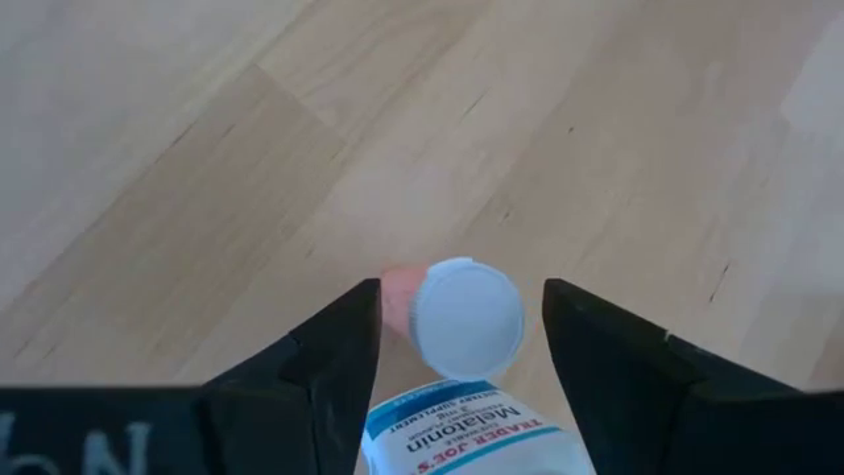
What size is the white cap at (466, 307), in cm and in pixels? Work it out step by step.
Physical span ≈ 2.7 cm
Edge pixels: (466, 257), (466, 379)
Span in the image = 379 - 257 = 122 px
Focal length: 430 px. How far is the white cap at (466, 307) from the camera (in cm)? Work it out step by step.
Distance from the camera = focal length · physical span / span in the image = 430 · 2.7 / 122 = 9.5 cm
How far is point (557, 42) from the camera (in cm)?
17.9
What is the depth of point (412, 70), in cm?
15.9
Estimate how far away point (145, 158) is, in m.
0.131
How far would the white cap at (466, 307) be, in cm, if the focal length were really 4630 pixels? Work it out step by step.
Distance from the camera = focal length · physical span / span in the image = 4630 · 2.7 / 122 = 102.5 cm
